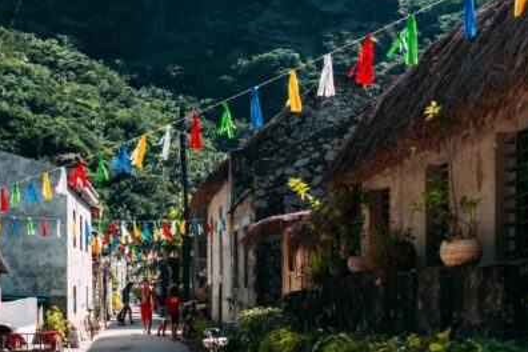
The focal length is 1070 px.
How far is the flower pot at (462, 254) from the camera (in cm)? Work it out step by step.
Edges: (439, 255), (481, 249)
Physical size ≈ 37.2 cm
Size in pixels = √((481 − 439)² + (255 − 249)²) = 42 px
Distance from the camera = focal length × physical size / size in pixels = 1070 × 37.2 / 42 = 947.7 cm
